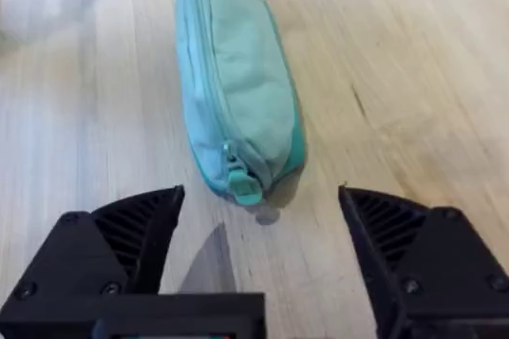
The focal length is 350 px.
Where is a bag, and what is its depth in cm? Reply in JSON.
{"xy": [235, 83], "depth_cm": 20.9}
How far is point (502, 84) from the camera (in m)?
0.256
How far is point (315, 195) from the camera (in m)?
0.252
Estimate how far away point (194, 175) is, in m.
0.281
